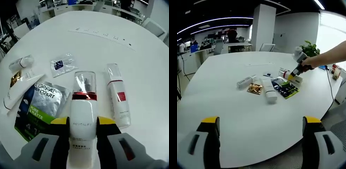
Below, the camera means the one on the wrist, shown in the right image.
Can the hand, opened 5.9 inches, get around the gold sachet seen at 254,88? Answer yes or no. Yes
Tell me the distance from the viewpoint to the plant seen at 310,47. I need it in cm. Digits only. 74.5
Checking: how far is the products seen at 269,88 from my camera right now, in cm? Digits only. 32.3
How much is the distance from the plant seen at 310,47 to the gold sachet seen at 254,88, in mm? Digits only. 950
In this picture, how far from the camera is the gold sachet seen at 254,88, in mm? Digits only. 354
